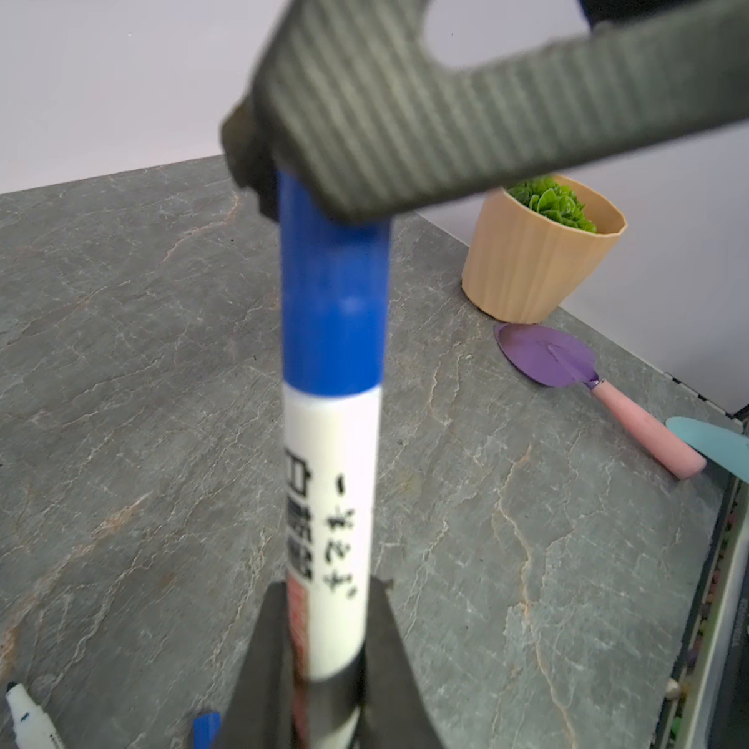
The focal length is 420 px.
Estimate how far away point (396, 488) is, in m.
0.318
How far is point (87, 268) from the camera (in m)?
0.417
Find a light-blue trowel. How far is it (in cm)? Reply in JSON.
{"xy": [733, 447], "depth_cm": 38.2}
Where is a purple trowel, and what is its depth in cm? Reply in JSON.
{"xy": [552, 356], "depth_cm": 42.2}
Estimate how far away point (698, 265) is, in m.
0.467
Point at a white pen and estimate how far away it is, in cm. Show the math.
Pixel: (331, 494)
Opposite edges: (285, 462), (377, 460)
Size in the image = √((377 − 285)² + (462 − 460)²) = 92 px
True size ≈ 1.2 cm
Depth = focal length × true size / size in the image = 420 × 1.2 / 92 = 5.5 cm
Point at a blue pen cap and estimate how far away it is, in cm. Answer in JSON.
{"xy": [334, 304], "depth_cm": 4.6}
